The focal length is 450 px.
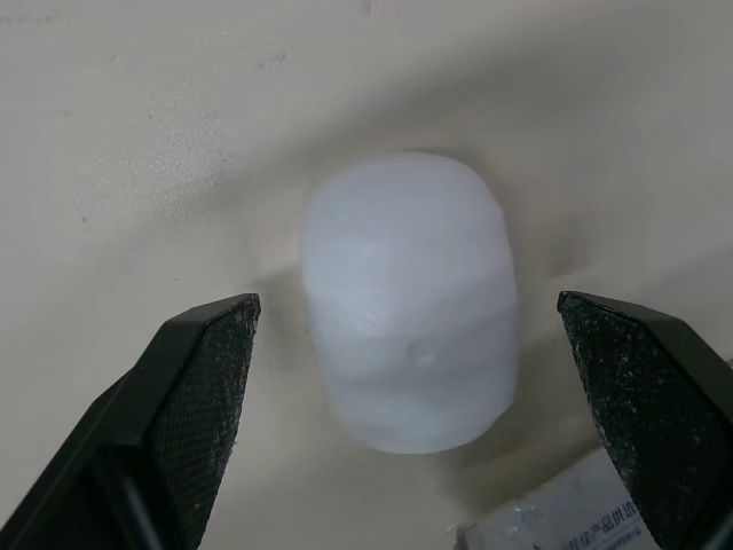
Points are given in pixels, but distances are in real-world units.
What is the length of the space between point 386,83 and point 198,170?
4.8cm

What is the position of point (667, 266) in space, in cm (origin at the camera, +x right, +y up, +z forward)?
(7.4, 0.2, 10.9)

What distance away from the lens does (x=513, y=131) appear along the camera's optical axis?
0.102 m

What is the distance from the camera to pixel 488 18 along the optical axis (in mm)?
96

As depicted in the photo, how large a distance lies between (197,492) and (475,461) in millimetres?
66

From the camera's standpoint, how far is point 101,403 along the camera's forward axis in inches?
2.45

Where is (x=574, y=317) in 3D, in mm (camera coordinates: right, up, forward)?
(43, -9, 92)

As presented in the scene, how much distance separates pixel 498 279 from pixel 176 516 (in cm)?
6.8

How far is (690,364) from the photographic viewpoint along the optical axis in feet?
0.215

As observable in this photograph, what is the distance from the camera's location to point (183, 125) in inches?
3.97

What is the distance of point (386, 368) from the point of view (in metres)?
0.084

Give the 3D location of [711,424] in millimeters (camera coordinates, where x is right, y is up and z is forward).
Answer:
(48, -21, 61)

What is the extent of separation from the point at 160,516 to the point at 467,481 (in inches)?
2.89

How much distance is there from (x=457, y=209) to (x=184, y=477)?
6.5 cm

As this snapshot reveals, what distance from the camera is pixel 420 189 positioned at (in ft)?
0.284

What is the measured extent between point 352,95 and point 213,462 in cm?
8.0

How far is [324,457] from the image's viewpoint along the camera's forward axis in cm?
10.7

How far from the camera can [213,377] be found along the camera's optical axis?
0.076 meters
